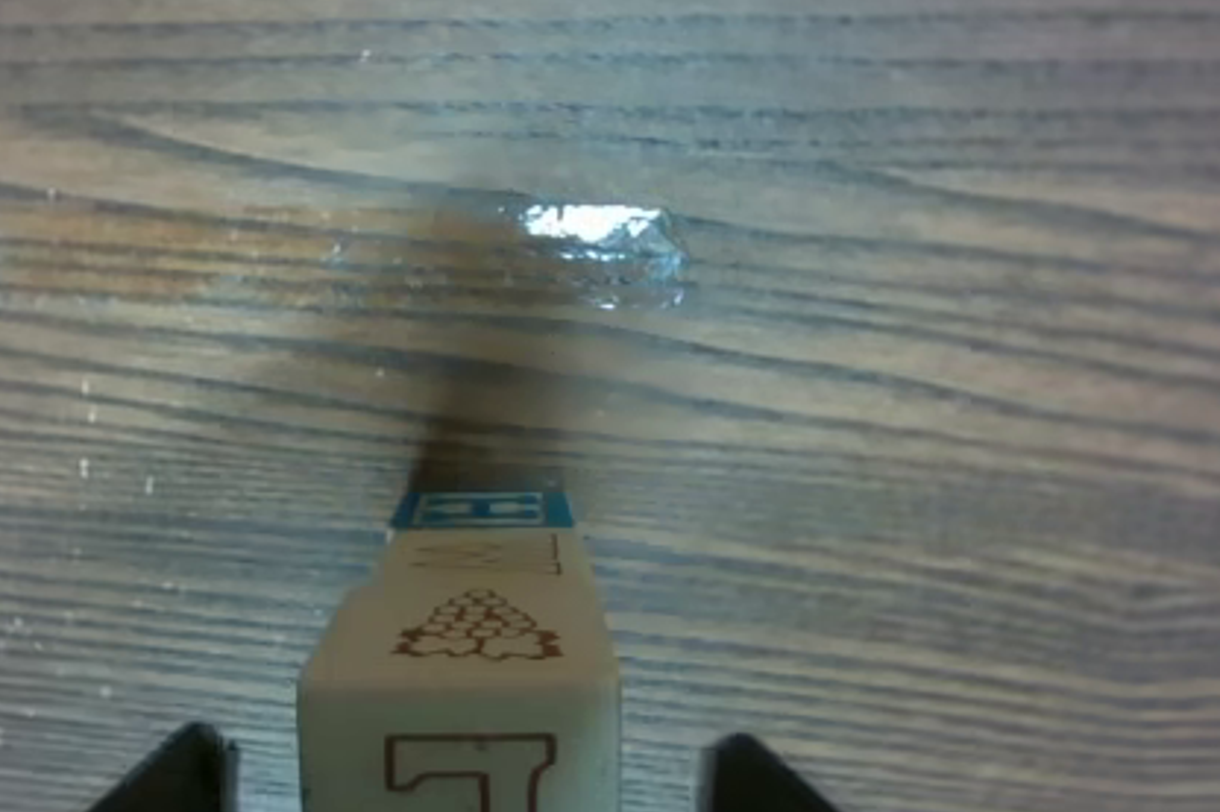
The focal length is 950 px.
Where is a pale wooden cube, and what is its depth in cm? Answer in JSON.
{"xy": [458, 687], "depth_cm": 8.8}
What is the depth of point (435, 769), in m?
0.088
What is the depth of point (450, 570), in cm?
12.7
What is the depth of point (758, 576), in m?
0.180
